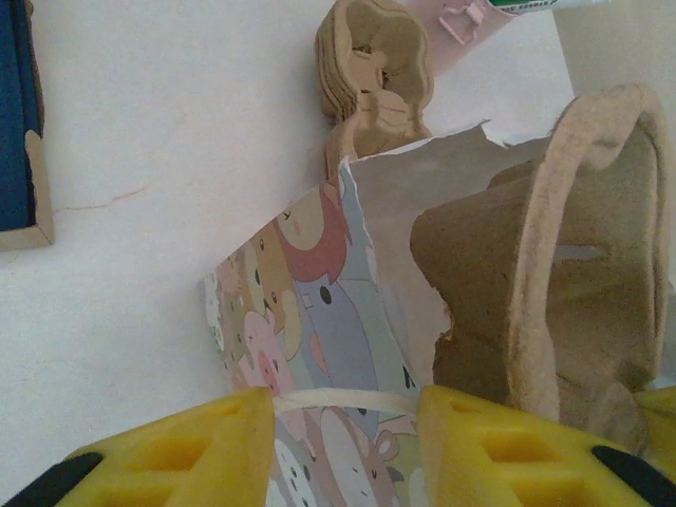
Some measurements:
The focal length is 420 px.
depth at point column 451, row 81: 51.0 cm
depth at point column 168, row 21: 35.5 cm
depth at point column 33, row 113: 28.5 cm
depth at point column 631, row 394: 12.9 cm
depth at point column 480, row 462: 6.0 cm
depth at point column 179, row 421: 7.4 cm
